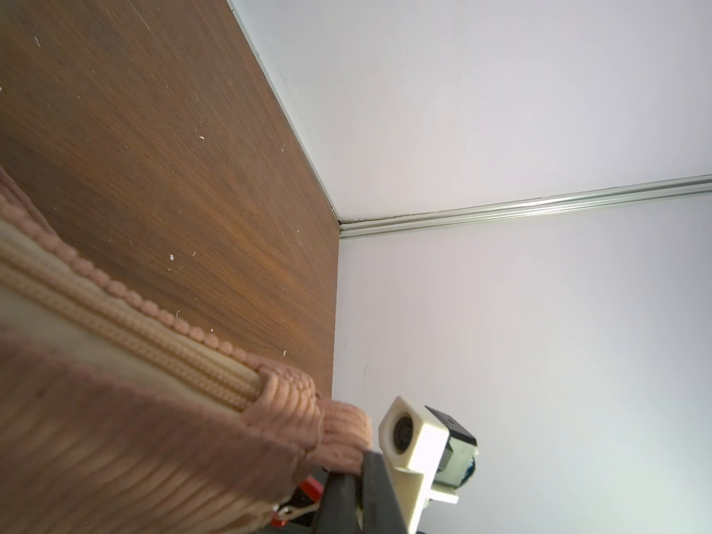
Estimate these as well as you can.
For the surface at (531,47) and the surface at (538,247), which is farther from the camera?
surface at (538,247)

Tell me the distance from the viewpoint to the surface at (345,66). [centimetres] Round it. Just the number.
48

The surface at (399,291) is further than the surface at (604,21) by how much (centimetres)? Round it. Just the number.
32

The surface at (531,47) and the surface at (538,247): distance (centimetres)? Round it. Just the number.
39

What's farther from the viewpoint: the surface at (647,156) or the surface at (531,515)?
surface at (647,156)

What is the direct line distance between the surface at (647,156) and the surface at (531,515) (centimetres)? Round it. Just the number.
67

